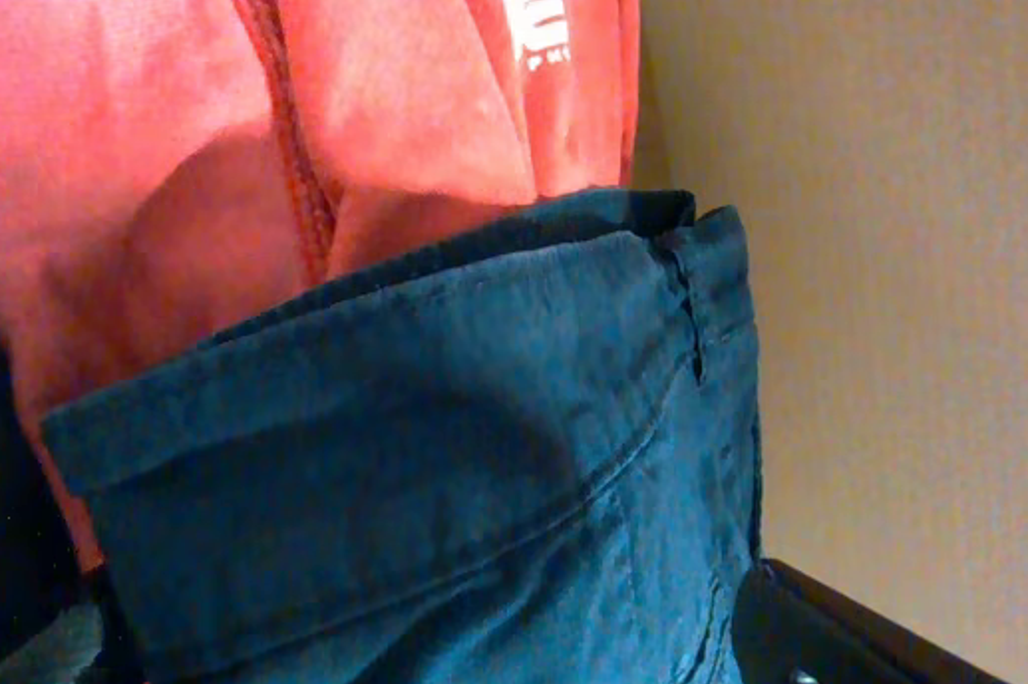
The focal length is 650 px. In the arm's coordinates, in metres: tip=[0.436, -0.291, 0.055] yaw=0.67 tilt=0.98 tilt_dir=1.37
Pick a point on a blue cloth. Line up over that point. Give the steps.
Blue cloth: pixel (422, 488)
Going straight down, the gripper lands at: (444, 590)
Error right in the image ≈ -0.005 m
Error up in the image ≈ 0.014 m
Image right, in the arm's axes = (cos(yaw), sin(yaw)) = (cos(0.67), sin(0.67)) = (0.784, 0.621)
Image up, in the arm's axes = (-sin(yaw), cos(yaw)) = (-0.621, 0.784)
Move = error right × image right + error up × image up = -0.005 × (0.784, 0.621) + 0.014 × (-0.621, 0.784) = (-0.013, 0.008) m
New position = tip + move = (0.436, -0.291) + (-0.013, 0.008) = (0.423, -0.283) m
Length of the move = √((-0.013)² + 0.008²) = 0.015 m
Lined up to begin with (within 0.02 m)? 0.015 < 0.02, so yes
